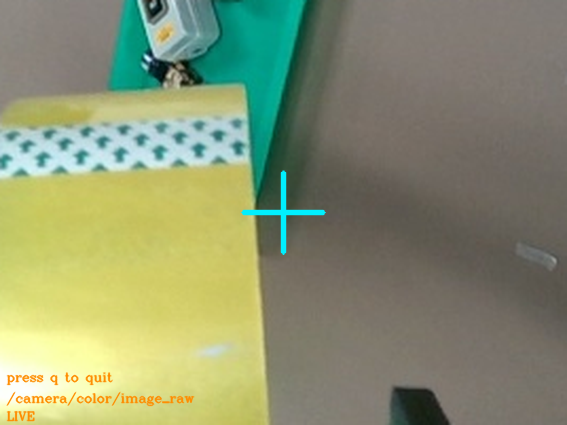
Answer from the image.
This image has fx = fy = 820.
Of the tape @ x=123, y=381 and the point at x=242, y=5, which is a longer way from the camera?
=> The point at x=242, y=5.
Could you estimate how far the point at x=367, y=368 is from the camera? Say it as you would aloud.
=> Seventy-four centimetres.
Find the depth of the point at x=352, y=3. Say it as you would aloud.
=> Seventy centimetres.
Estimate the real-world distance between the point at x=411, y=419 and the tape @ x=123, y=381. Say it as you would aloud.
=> Five centimetres.
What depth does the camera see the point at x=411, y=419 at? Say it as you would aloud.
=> Fourteen centimetres.
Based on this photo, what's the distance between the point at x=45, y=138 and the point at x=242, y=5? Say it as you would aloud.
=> Sixty-eight centimetres.
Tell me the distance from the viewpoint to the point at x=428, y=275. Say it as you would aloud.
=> Sixty-eight centimetres.
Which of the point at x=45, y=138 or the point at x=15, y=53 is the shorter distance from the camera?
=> The point at x=45, y=138.
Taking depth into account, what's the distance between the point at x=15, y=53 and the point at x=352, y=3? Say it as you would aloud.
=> Sixty-five centimetres.
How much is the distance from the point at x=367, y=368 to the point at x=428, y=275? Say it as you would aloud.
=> Eleven centimetres.
